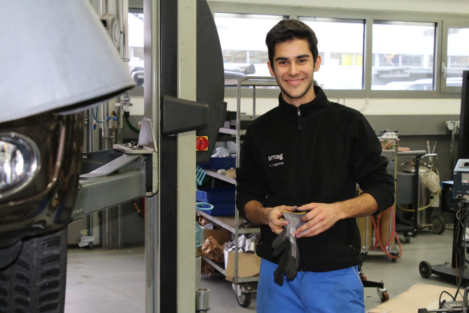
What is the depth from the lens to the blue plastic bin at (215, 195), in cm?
389.6
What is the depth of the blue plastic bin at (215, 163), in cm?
393.9
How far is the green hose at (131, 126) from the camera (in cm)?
453.1
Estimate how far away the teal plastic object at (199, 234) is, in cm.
168.0
